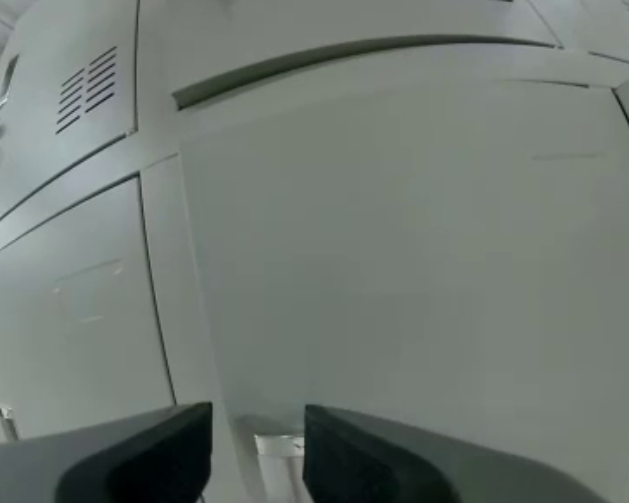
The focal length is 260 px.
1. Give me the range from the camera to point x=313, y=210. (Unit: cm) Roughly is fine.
approximately 12 centimetres
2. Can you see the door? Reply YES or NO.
YES
